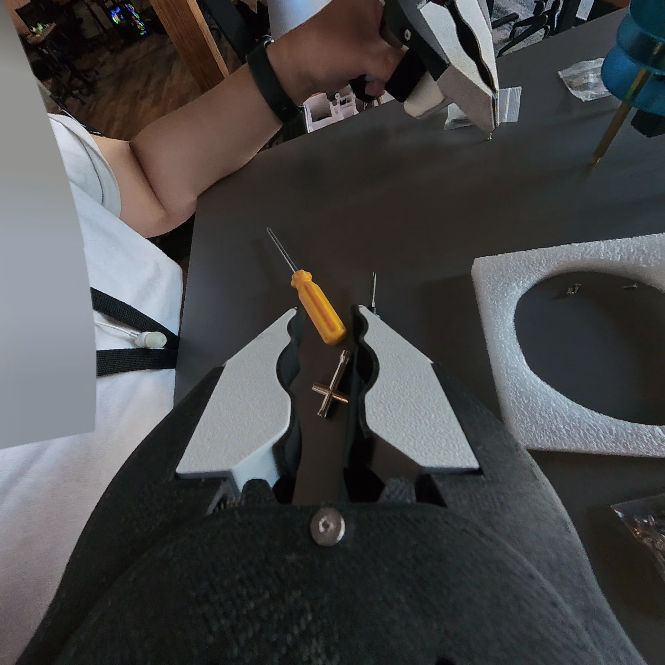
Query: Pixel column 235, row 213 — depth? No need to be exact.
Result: 30 centimetres.
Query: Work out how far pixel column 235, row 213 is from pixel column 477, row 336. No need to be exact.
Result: 27 centimetres.
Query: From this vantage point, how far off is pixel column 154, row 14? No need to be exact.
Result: 474 centimetres.
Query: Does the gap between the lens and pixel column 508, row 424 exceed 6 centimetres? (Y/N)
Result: Y.
